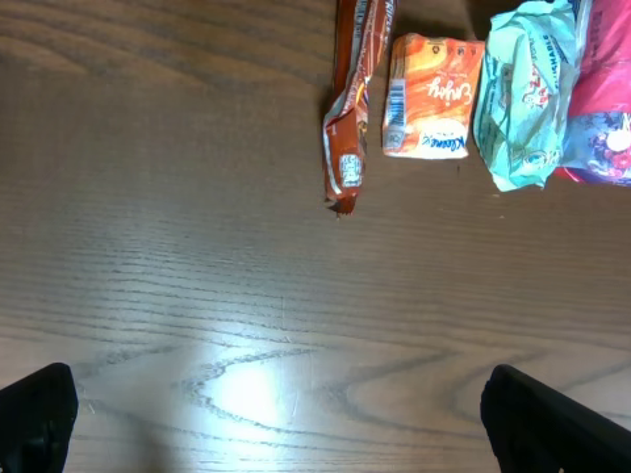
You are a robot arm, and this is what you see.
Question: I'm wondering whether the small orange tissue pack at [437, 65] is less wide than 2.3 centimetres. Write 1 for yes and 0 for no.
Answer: 0

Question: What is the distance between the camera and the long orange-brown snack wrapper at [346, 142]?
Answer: About 25.4 centimetres.

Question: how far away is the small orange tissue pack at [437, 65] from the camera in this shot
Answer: About 25.7 centimetres.

